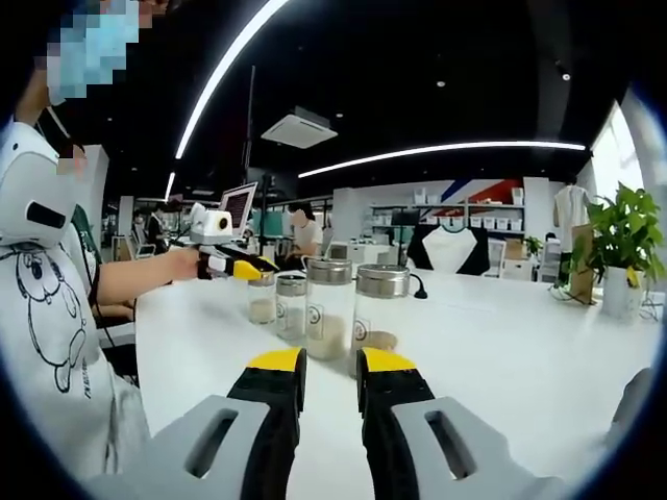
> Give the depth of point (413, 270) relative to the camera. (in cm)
approx. 107.5 cm
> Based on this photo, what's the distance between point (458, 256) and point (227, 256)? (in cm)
approx. 111.1 cm
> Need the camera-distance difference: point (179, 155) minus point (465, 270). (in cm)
approx. 250.7 cm
